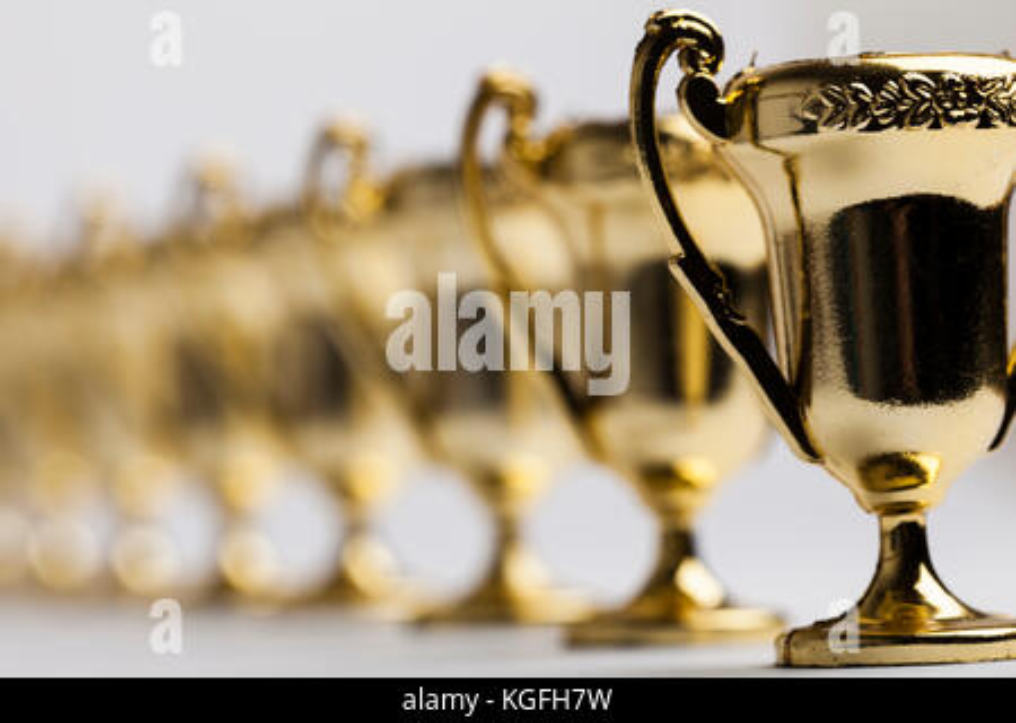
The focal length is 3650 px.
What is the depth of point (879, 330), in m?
0.555
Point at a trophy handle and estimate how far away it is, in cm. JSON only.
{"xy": [689, 256], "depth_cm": 57.4}
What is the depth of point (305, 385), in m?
0.812
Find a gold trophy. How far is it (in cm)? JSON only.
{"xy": [662, 340], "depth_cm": 64.0}
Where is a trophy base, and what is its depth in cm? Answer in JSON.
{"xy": [678, 629], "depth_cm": 64.2}
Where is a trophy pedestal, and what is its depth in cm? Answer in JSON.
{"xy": [676, 608], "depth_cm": 64.8}
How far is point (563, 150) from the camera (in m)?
0.649
